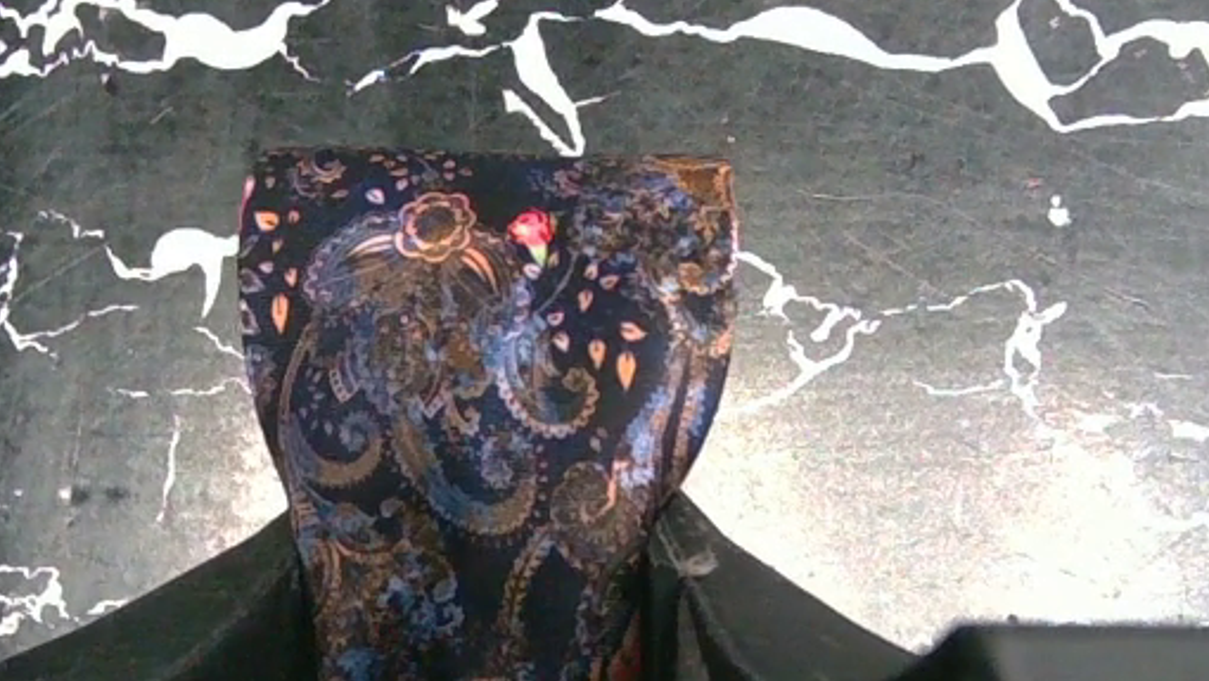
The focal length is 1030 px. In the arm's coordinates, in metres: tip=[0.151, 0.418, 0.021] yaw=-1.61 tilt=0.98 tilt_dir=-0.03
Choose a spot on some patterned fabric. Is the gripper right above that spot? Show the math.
Patterned fabric: at (484, 295)
Going straight down, the gripper lands at: (493, 480)
Offset right in the image ≈ 0.001 m
Offset up in the image ≈ 0.019 m
Image right, in the arm's axes = (cos(yaw), sin(yaw)) = (cos(-1.61), sin(-1.61)) = (-0.039, -0.999)
Image up, in the arm's axes = (-sin(yaw), cos(yaw)) = (0.999, -0.039)
Move = offset right × image right + offset up × image up = 0.001 × (-0.039, -0.999) + 0.019 × (0.999, -0.039) = (0.019, -0.002) m
Goal = tip + move = (0.151, 0.418) + (0.019, -0.002) = (0.170, 0.416) m
Length of the move = √(0.019² + (-0.002)²) = 0.019 m
Lined up (within 0.02 m)? 0.019 < 0.02, so yes
